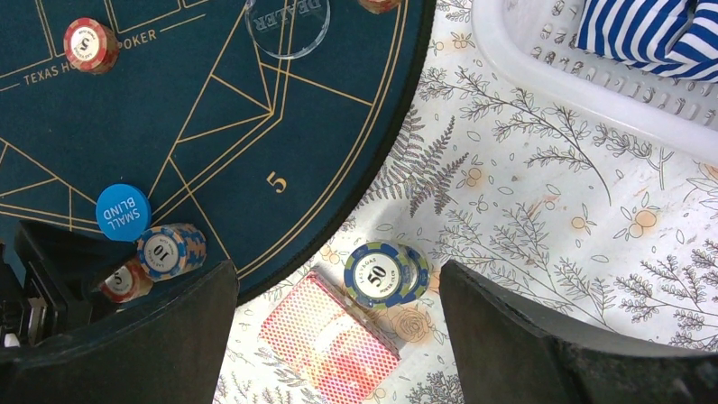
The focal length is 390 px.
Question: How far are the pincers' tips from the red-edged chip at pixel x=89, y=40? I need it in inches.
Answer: Around 11.8 in to the red-edged chip at pixel x=89, y=40.

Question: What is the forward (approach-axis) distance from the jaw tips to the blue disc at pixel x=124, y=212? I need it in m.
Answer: About 0.132 m, forward only.

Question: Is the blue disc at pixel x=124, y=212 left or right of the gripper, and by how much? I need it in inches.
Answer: 7.1 in to the left to line up with the blue disc at pixel x=124, y=212.

